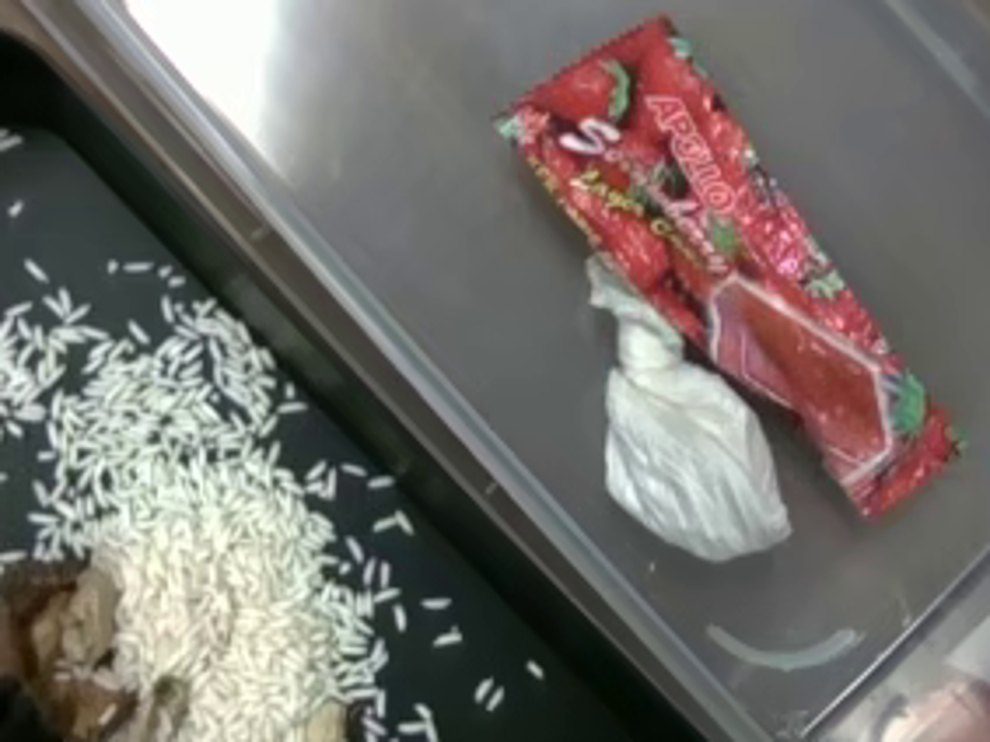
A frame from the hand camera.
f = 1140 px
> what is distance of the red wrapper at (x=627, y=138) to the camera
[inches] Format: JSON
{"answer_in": 11.0}
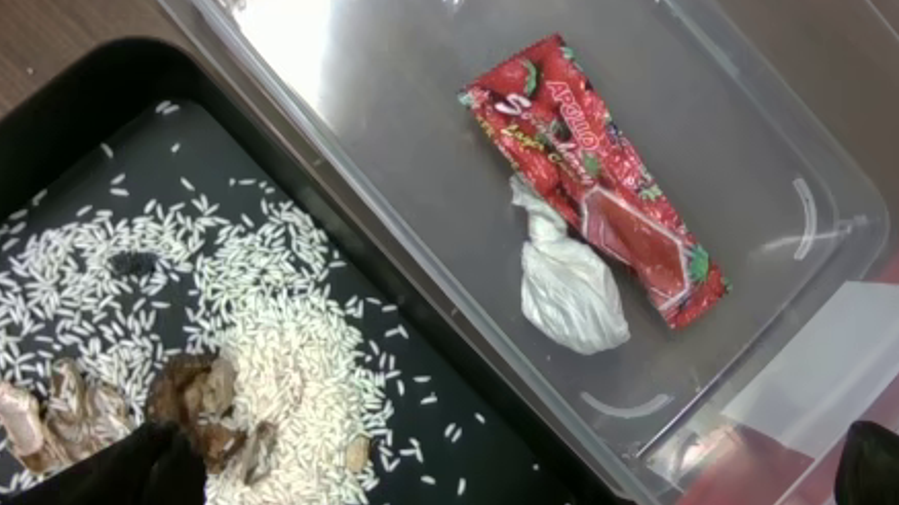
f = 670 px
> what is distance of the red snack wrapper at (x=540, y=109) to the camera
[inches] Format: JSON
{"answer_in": 11.0}
